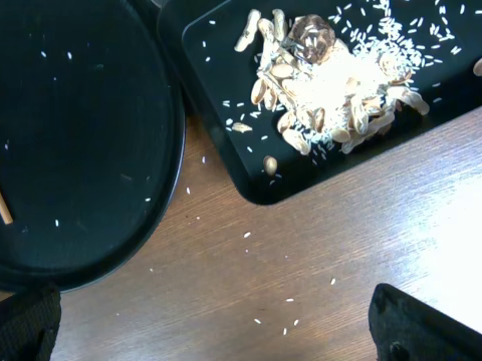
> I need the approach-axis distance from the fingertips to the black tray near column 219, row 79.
About 9.4 in.
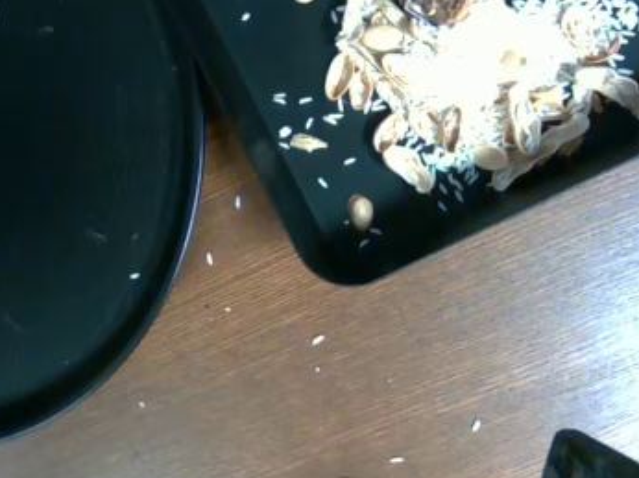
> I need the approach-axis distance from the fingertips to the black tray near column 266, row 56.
About 9.4 in.
